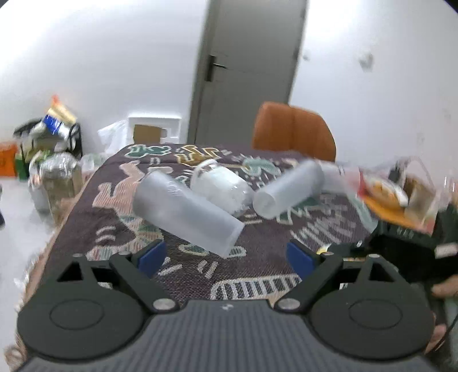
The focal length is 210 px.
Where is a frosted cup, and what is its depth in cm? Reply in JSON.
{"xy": [164, 202], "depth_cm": 27.9}
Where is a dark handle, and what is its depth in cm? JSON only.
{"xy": [212, 58], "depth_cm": 148.9}
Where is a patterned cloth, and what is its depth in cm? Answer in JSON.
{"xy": [102, 226], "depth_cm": 28.7}
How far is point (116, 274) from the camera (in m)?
0.08
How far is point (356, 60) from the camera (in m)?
0.98
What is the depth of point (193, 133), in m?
1.80
